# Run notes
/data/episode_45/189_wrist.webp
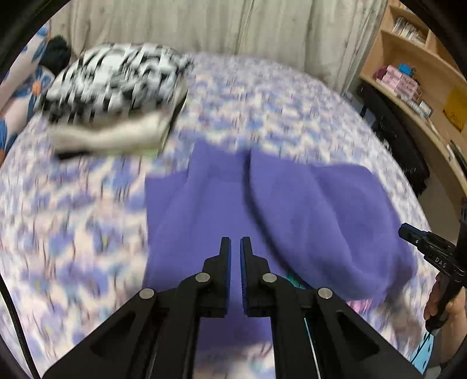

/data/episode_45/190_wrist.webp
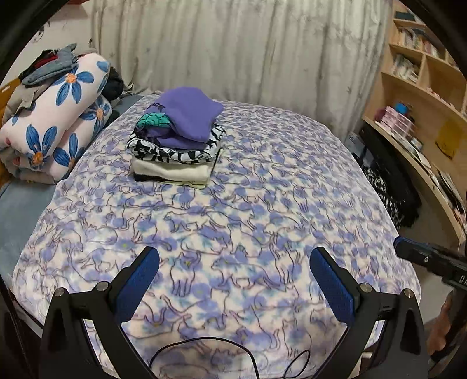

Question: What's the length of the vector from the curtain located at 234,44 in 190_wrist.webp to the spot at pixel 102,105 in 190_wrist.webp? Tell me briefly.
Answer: 39.5 inches

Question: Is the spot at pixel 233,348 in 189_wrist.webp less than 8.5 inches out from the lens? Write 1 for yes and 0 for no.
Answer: 1

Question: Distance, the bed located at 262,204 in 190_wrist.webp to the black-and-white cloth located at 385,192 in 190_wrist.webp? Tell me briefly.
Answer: Just about 39.5 inches.

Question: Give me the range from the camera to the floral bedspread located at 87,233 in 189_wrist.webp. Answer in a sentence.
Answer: The depth is 7.3 inches.

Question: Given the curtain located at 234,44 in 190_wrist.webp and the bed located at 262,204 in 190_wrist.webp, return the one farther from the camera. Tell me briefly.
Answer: The curtain, by depth.

